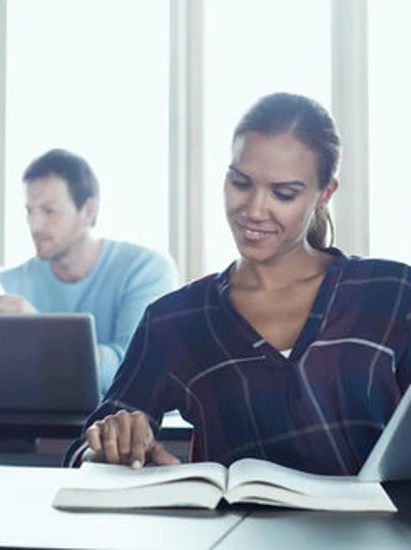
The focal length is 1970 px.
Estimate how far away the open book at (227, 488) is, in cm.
194.6
